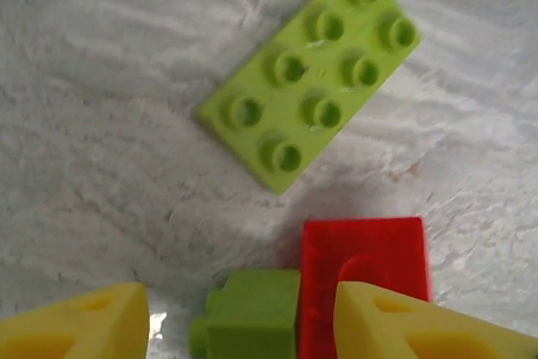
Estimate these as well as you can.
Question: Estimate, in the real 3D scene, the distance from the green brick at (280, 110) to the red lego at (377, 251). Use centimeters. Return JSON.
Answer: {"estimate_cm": 4.5}

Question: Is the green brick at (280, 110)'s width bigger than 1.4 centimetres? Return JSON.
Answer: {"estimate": true}

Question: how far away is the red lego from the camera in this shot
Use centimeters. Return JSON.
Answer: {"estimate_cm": 12.2}

